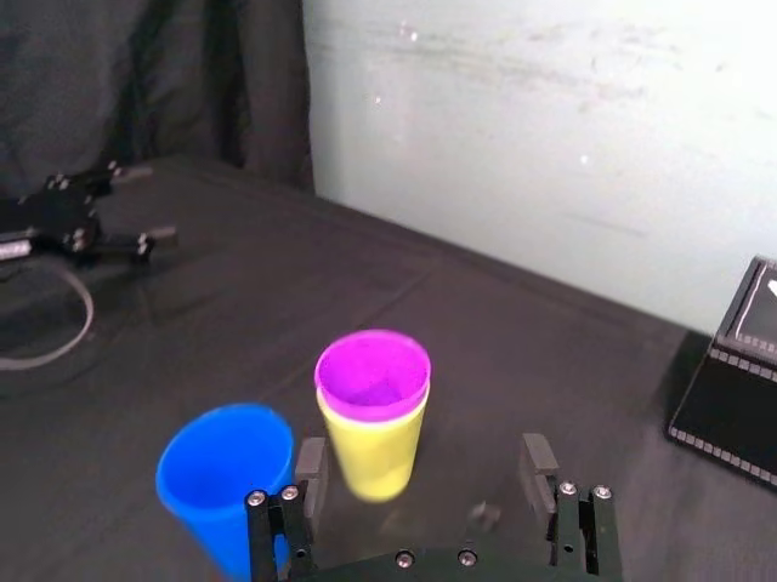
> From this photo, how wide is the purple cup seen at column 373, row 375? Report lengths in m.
Looks like 0.063 m.
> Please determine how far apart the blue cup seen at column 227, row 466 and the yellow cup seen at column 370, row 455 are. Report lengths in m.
Around 0.084 m.
